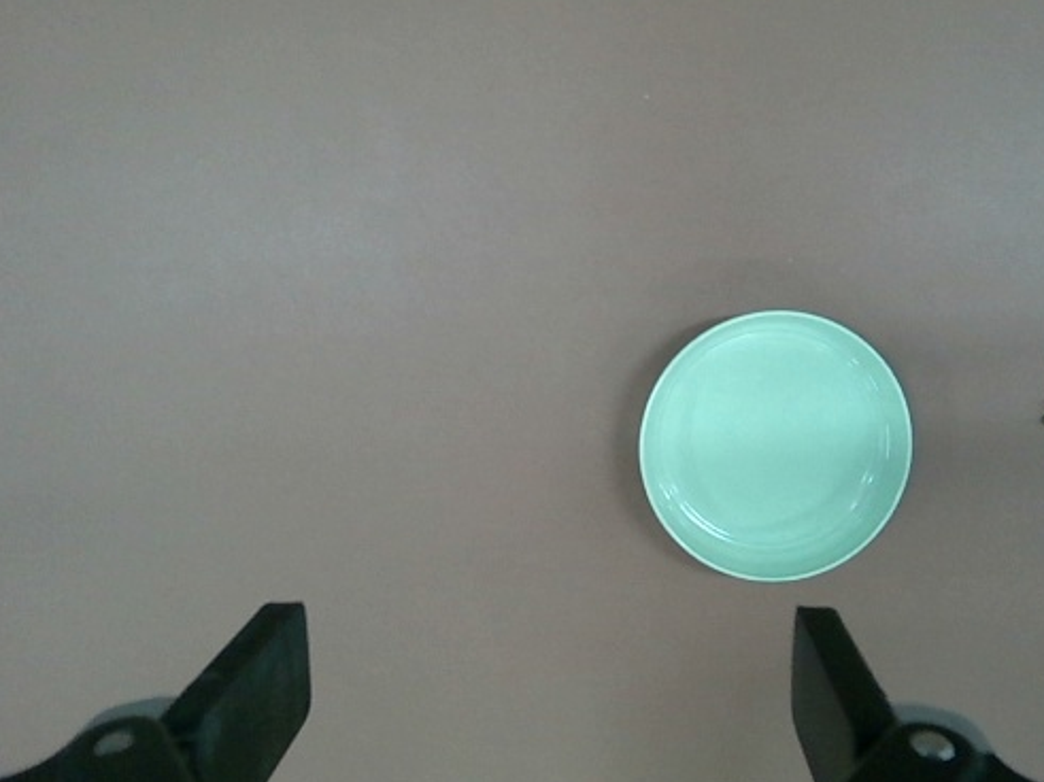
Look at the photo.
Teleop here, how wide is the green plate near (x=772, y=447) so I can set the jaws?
200 millimeters
